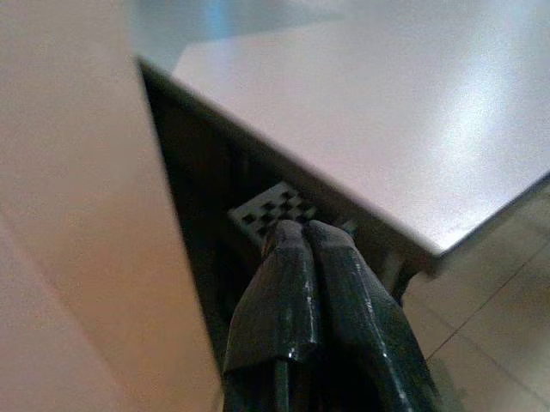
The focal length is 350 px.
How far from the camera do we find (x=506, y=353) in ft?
2.847

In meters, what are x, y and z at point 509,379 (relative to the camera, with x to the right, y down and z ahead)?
(0.551, 0.412, 0.827)

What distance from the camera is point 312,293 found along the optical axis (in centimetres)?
6.5

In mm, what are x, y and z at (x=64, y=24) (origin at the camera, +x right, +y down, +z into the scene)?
(-103, -88, 168)

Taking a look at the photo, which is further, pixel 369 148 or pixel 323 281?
pixel 369 148

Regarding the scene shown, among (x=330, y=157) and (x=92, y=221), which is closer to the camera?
(x=330, y=157)

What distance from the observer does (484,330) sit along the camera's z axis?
0.913 meters

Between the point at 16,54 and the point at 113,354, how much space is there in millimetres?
272

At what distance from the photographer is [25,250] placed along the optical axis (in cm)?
22.6

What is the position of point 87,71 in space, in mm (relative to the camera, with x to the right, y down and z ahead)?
(-101, -72, 186)

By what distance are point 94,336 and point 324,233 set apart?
0.300 m

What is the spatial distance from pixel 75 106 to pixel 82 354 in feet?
0.756

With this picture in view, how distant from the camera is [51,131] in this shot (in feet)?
0.633

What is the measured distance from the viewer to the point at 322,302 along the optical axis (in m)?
0.066

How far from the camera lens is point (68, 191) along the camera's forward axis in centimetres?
21.9

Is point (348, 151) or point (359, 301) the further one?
point (348, 151)

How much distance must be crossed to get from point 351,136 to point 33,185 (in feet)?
0.627

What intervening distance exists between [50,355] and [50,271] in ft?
0.323

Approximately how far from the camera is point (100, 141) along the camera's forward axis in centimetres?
21.2

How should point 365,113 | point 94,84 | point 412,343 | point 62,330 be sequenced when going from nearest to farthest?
point 412,343, point 94,84, point 365,113, point 62,330

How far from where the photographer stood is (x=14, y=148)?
0.615ft

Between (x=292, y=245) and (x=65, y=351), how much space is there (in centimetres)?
31.2

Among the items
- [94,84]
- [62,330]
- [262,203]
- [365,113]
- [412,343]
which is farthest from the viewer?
[262,203]
